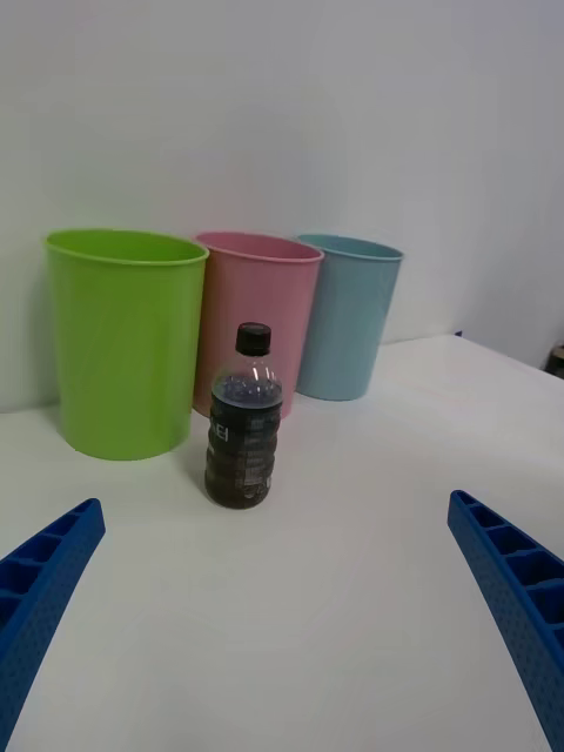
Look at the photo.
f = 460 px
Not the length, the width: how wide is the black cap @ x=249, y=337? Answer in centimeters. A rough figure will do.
Something like 3 cm.

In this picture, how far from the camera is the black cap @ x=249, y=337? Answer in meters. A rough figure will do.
About 0.40 m from the camera.

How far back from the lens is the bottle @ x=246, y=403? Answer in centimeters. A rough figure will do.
The bottle @ x=246, y=403 sits about 41 cm away.

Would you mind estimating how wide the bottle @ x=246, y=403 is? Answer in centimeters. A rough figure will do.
Probably around 6 cm.

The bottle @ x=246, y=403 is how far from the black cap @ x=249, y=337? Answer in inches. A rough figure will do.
Best guess: 2 in.

